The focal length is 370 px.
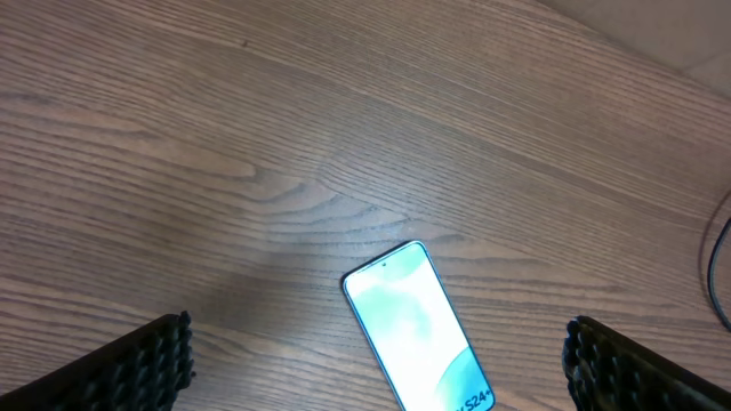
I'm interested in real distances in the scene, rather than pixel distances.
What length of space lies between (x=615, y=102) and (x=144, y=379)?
45.9 cm

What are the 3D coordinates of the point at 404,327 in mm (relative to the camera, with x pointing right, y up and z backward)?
(31, -97, -297)

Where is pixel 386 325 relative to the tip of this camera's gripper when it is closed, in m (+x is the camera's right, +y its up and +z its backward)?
(0.017, -0.061, -0.199)

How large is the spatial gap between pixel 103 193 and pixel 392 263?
0.22 metres

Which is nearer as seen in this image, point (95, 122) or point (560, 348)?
point (95, 122)

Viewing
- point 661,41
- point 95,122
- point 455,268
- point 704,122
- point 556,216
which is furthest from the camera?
point 704,122

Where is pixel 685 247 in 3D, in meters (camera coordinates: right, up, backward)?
(0.341, -0.044, -0.392)

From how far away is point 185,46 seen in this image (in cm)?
28.5

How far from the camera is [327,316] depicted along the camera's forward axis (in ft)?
0.96

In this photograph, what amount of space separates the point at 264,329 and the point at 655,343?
38.2cm

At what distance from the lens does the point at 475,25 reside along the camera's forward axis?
0.35 metres

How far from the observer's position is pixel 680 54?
389 mm

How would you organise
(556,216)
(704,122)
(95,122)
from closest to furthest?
(95,122), (556,216), (704,122)

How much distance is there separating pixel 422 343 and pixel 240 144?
21.4 centimetres

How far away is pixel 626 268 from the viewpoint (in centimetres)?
36.9

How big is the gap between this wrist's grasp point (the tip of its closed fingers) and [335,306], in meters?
0.20

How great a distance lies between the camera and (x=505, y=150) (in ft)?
1.14

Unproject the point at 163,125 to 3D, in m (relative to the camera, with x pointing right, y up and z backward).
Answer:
(-0.151, 0.061, -0.275)

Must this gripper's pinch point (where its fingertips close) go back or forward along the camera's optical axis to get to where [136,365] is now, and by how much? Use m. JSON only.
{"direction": "back", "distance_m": 0.022}

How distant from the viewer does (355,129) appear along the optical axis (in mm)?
312

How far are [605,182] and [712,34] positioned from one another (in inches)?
6.73

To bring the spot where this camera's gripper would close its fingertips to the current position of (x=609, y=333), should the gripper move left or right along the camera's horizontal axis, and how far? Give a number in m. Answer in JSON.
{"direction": "right", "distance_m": 0.055}

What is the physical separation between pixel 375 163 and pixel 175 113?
15.9 centimetres

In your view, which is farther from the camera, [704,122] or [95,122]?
[704,122]

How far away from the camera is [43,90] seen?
0.848ft

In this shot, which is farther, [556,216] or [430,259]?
[556,216]

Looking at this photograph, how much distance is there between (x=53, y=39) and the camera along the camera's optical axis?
26.3 cm
